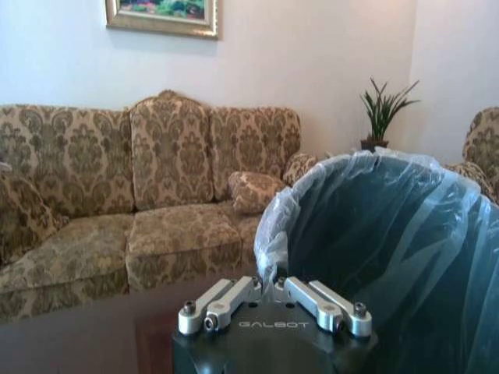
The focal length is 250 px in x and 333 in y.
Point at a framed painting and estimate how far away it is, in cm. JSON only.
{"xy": [182, 17], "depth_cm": 193.4}
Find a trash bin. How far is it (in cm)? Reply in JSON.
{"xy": [395, 231], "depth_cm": 27.3}
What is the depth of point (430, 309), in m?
0.265
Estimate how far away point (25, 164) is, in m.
1.468
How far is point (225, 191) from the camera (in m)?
1.869
